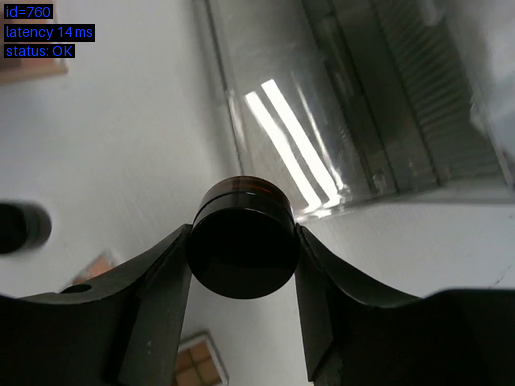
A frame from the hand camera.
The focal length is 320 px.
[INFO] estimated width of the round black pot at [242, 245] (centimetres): 4
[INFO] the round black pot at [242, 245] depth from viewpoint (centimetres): 13
